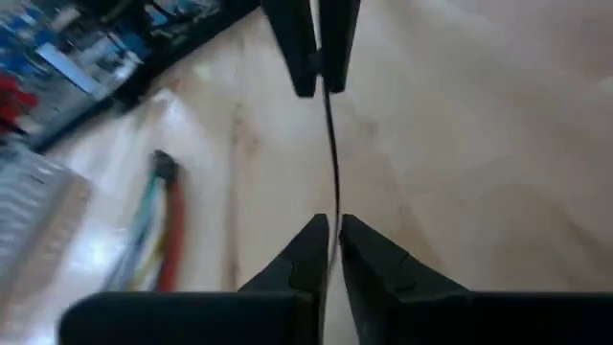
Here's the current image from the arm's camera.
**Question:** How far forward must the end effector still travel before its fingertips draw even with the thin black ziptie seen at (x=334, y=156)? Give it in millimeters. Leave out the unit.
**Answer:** 74

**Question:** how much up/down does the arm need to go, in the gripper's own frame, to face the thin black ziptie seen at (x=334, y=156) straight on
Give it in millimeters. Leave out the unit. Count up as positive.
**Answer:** +5

